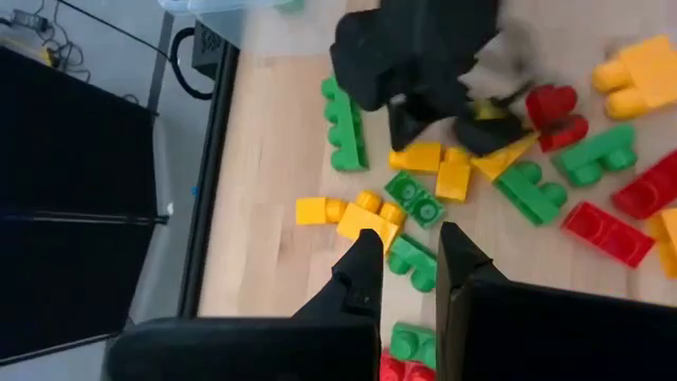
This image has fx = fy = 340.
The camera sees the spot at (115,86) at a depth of 182 cm.
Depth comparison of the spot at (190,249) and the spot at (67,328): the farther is the spot at (67,328).
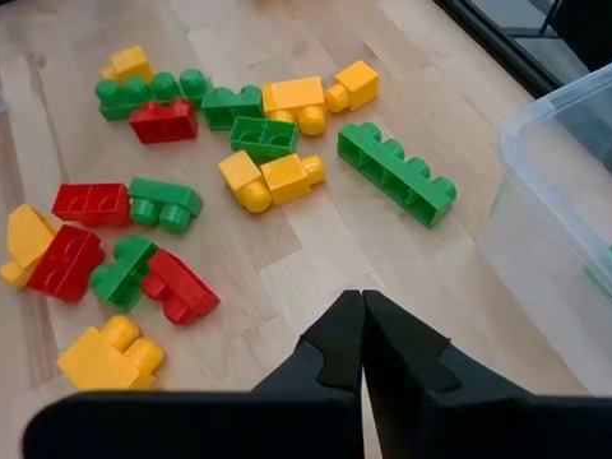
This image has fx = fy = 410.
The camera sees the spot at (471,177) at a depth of 40 cm.
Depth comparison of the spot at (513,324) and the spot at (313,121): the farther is the spot at (313,121).
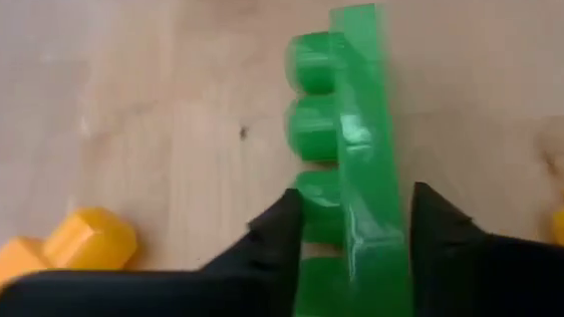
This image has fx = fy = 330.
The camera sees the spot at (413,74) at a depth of 13 cm.
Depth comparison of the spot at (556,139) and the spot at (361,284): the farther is the spot at (556,139).
